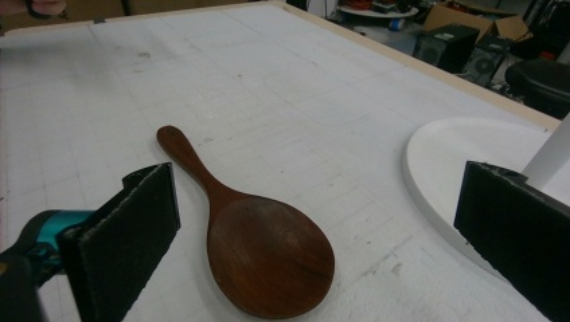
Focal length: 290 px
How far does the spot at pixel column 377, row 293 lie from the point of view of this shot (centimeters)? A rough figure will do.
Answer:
~18 cm.
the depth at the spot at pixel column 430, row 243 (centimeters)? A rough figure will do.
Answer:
~21 cm.
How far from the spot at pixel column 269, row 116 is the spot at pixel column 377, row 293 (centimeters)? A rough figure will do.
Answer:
~21 cm.
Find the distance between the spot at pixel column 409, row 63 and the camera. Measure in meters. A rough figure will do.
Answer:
~0.46 m.
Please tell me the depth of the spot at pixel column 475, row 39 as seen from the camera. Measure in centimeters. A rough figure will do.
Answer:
~153 cm.
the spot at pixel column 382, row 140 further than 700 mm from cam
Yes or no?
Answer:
No.
